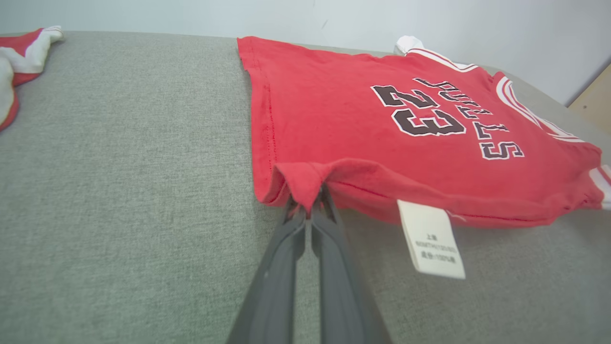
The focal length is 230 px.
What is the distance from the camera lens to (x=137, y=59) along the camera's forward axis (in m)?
0.24

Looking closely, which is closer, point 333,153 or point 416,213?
point 416,213

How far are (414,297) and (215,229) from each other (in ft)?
0.41

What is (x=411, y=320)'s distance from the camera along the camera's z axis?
0.13m

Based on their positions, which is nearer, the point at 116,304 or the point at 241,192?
the point at 116,304

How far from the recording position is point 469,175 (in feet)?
0.69

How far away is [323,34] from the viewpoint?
1.749 feet

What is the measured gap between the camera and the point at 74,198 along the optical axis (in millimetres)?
129

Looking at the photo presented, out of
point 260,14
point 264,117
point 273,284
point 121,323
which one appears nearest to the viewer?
point 273,284

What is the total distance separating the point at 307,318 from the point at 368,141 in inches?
6.00

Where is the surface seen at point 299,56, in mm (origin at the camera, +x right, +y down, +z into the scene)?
(-9, -164, 301)

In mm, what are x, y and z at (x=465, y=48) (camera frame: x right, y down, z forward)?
(465, -387, 652)

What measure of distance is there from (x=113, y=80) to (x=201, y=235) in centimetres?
18.5

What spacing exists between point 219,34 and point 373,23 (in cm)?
35.7

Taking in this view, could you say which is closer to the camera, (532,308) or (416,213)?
(416,213)

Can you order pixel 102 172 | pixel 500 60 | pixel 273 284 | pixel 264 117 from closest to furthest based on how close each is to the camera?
pixel 273 284
pixel 102 172
pixel 264 117
pixel 500 60

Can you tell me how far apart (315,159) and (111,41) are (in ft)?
0.99

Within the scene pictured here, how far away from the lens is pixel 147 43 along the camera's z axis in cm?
27.4

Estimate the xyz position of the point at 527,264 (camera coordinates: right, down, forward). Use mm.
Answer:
(169, 63, 167)

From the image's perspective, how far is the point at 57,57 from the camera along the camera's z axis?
0.22 meters

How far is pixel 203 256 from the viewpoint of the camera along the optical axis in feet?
0.41

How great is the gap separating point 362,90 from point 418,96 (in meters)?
0.08

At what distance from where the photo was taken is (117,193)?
0.14 meters
